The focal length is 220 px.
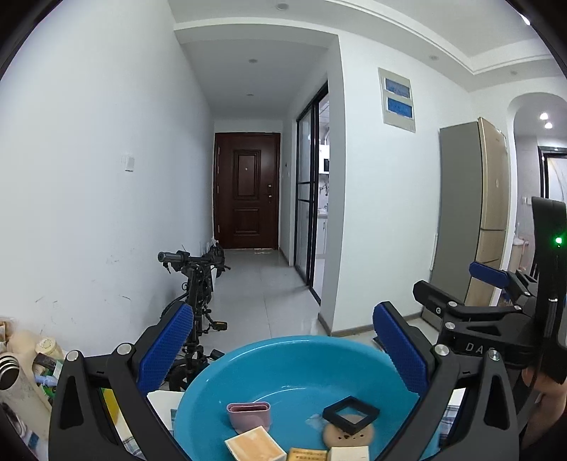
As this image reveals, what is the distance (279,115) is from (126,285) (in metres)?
3.501

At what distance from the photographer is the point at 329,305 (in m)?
1.645

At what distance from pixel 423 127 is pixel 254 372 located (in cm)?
190.9

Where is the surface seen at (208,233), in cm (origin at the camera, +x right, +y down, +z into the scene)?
(-118.8, -8.7, 333.8)

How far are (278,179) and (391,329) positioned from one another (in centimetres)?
394.4

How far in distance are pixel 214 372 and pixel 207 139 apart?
328.9 centimetres

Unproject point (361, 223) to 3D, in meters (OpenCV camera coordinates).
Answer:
(0.530, -0.106, 1.408)

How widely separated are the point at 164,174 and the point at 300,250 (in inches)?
78.09

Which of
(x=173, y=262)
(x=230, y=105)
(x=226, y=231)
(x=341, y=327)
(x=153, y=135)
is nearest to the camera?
(x=173, y=262)

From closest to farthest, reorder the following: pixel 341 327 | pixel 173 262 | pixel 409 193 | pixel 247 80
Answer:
1. pixel 173 262
2. pixel 409 193
3. pixel 341 327
4. pixel 247 80

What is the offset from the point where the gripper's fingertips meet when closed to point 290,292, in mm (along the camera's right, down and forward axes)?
(76, 564, 2300)

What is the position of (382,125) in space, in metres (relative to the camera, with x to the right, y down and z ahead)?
(0.707, -0.812, 1.277)

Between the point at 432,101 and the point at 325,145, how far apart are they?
4.102 feet

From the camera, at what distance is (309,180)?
96.67 inches

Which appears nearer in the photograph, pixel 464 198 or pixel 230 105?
pixel 464 198

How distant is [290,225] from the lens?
3.267 meters

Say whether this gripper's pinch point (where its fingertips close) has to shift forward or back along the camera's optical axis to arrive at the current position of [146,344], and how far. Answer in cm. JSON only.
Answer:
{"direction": "back", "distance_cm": 6.1}

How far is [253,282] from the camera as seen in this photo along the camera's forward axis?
267.6 cm

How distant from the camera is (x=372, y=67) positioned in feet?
3.805

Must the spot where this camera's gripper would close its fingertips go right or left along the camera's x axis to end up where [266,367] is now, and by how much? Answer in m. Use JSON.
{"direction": "left", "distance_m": 0.028}

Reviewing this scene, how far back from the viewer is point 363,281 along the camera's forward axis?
151.0 centimetres

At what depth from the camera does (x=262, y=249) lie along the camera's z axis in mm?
4104

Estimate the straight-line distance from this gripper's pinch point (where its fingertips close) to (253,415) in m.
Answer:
0.238

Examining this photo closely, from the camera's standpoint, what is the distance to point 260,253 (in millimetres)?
3860

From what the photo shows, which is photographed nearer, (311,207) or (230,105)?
(311,207)

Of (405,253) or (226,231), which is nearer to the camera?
(405,253)

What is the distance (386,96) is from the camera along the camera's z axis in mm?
1227
